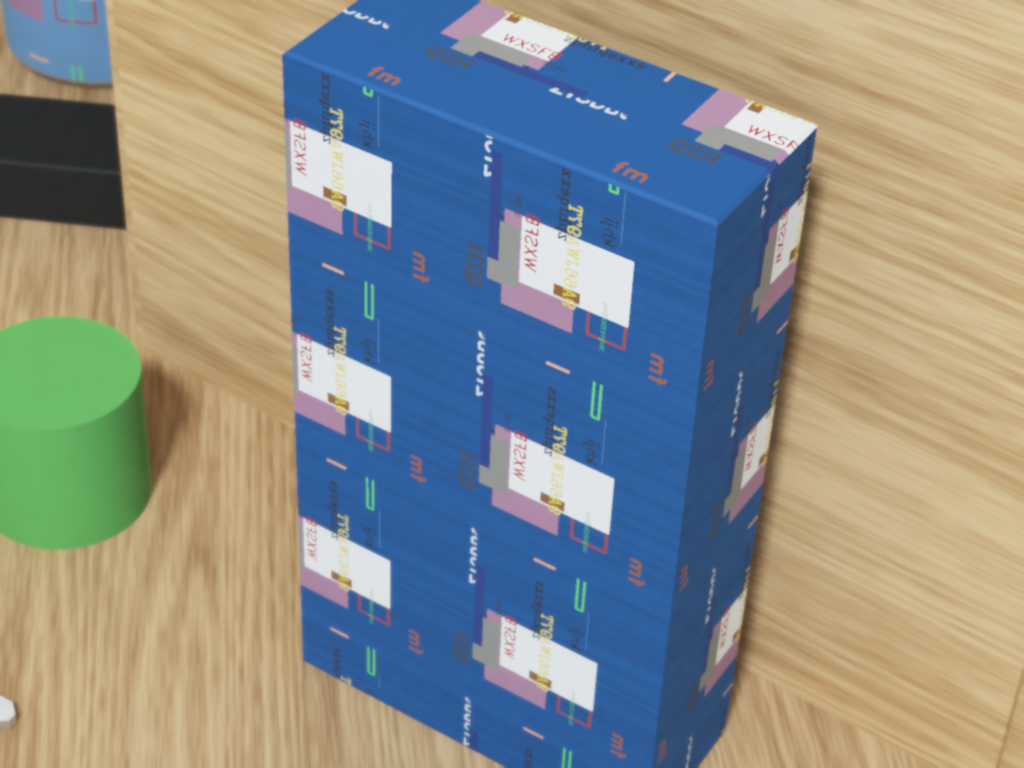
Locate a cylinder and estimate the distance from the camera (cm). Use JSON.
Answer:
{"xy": [70, 433], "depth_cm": 53.2}

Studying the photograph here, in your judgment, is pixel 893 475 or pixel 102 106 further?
pixel 102 106

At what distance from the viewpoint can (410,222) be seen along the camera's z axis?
1.394 feet

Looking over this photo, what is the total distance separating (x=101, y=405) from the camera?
1.761 feet

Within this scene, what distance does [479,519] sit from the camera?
0.463 metres

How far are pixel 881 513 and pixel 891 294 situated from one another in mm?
57

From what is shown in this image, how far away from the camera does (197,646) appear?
53.2cm

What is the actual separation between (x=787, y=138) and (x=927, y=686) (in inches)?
6.09

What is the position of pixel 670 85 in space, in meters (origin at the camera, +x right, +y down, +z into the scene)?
(0.030, -0.056, 0.415)

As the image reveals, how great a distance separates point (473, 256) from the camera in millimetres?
420

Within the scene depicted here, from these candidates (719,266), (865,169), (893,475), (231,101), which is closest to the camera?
(719,266)

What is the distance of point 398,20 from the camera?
429mm

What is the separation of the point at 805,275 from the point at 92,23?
32.0 cm

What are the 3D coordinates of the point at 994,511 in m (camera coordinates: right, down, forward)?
(0.100, 0.026, 0.459)

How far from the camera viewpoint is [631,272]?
0.400 metres

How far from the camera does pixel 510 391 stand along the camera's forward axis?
0.435 m

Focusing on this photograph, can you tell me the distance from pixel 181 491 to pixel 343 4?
145 mm

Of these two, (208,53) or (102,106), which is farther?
(102,106)
